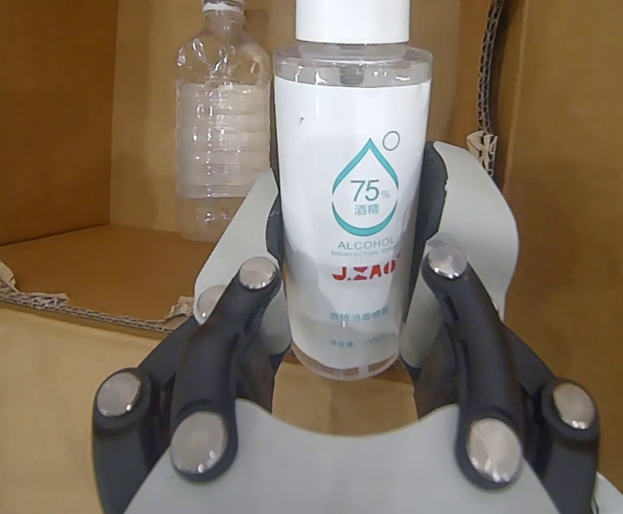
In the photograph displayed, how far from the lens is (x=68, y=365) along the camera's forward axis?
187 millimetres

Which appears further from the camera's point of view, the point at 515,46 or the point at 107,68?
the point at 107,68

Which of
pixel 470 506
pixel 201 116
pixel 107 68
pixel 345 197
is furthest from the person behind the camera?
pixel 107 68

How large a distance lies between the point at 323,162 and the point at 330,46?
0.084ft

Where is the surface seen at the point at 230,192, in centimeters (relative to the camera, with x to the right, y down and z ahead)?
(-5.9, -4.6, 28.4)

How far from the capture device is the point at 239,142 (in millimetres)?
269

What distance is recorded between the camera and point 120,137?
1.118ft

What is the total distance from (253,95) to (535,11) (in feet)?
0.642

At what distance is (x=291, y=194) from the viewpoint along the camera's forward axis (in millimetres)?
98

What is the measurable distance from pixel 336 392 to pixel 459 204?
100 millimetres

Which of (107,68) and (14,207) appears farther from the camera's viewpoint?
(107,68)

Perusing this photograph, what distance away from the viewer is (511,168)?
0.118 meters

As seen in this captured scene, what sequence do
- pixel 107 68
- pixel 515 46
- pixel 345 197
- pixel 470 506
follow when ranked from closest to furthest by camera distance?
pixel 470 506 → pixel 345 197 → pixel 515 46 → pixel 107 68

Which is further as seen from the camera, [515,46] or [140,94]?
[140,94]

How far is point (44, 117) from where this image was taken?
11.02 inches

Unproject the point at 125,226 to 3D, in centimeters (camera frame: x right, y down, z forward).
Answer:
(-16.4, -2.7, 36.0)

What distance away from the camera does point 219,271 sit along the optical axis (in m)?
0.095

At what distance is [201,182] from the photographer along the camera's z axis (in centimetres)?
28.3

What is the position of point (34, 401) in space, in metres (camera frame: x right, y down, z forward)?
(-0.119, 0.062, 0.190)

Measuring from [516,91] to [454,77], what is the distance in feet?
0.540

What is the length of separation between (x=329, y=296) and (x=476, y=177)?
4.9cm

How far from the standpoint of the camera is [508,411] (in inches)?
2.49

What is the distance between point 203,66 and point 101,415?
0.237 m
